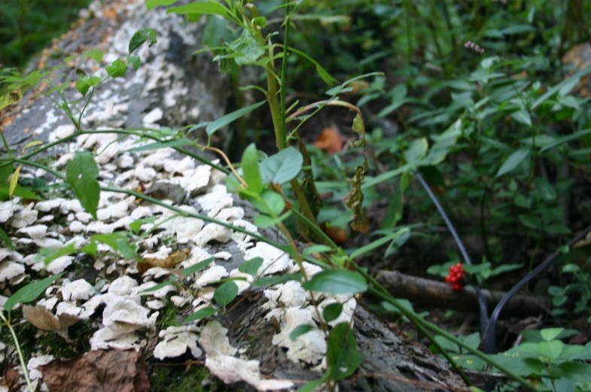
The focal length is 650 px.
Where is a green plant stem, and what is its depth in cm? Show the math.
Position in the image: (372, 290)
Endpoints: (25, 162), (534, 388)
Apparent span = √((534 - 25)² + (388 - 162)²) = 557 px
True span ≈ 66.5 cm
Distance = focal length × true span / apparent span = 650 × 66.5 / 557 = 77.6 cm
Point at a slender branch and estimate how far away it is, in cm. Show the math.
Position in the image: (461, 250)
Endpoints: (418, 171), (485, 329)
Apparent span = √((485 - 418)² + (329 - 171)²) = 172 px
True span ≈ 31.6 cm
Distance = focal length × true span / apparent span = 650 × 31.6 / 172 = 119.4 cm
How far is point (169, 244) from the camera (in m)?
1.001
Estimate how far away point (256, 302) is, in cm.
88.4
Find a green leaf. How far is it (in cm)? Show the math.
Position in the image: (162, 145)
Endpoints: (126, 150), (193, 141)
Apparent span = √((193 - 126)² + (150 - 141)²) = 68 px
True span ≈ 9.2 cm
Distance = focal length × true span / apparent span = 650 × 9.2 / 68 = 87.9 cm
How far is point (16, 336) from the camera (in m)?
0.881
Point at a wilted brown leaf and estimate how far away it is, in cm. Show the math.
Position in the image: (357, 202)
Endpoints: (357, 166), (360, 232)
Apparent span = √((360 - 357)² + (232 - 166)²) = 66 px
True span ≈ 10.2 cm
Distance = focal length × true span / apparent span = 650 × 10.2 / 66 = 100.5 cm
